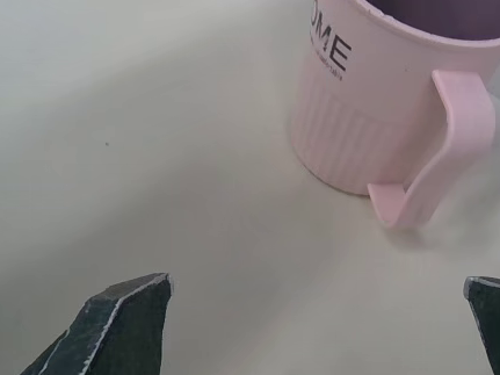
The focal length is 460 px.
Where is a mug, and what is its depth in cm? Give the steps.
Position in the image: (392, 117)
Edge pixels: (303, 67), (489, 100)
Size in the image = sqrt((489 - 303)**2 + (100 - 67)**2) = 189 px
True size ~ 7.5 cm
Depth = focal length * true size / size in the image = 460 * 7.5 / 189 = 18.3 cm
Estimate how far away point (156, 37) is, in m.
0.256
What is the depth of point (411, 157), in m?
0.196
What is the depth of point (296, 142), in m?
0.225
